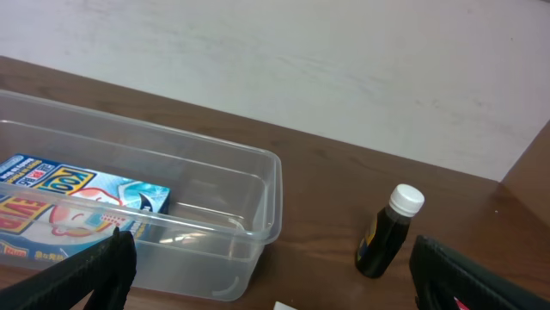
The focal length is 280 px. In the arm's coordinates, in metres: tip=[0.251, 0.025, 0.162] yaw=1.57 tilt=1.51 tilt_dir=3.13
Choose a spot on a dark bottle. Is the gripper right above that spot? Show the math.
Dark bottle: at (381, 244)
Going straight down, the gripper lands: below the image
Gap right in the image ≈ 0.142 m
Gap up in the image ≈ 0.152 m
Image right, in the arm's axes = (cos(yaw), sin(yaw)) = (cos(1.57), sin(1.57)) = (0.001, 1.000)
Image up, in the arm's axes = (-sin(yaw), cos(yaw)) = (-1.000, 0.001)
Move = gap right × image right + gap up × image up = 0.142 × (0.001, 1.000) + 0.152 × (-1.000, 0.001) = (-0.152, 0.142) m
Goal = tip + move = (0.251, 0.025) + (-0.152, 0.142) = (0.099, 0.167) m
Length of the move = √((-0.152)² + 0.142²) = 0.208 m
Lined up (within 0.02 m)? 0.208 ≥ 0.02, so no
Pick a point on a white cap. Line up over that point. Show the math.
White cap: at (407, 197)
Going straight down, the gripper lands: below the image
Gap right in the image ≈ 0.150 m
Gap up in the image ≈ 0.159 m
Image right, in the arm's axes = (cos(yaw), sin(yaw)) = (cos(1.57), sin(1.57)) = (0.001, 1.000)
Image up, in the arm's axes = (-sin(yaw), cos(yaw)) = (-1.000, 0.001)
Move = gap right × image right + gap up × image up = 0.150 × (0.001, 1.000) + 0.159 × (-1.000, 0.001) = (-0.159, 0.150) m
Goal = tip + move = (0.251, 0.025) + (-0.159, 0.150) = (0.092, 0.175) m
Length of the move = √((-0.159)² + 0.150²) = 0.219 m
Already lined up (within 0.02 m)? 0.219 ≥ 0.02, so no
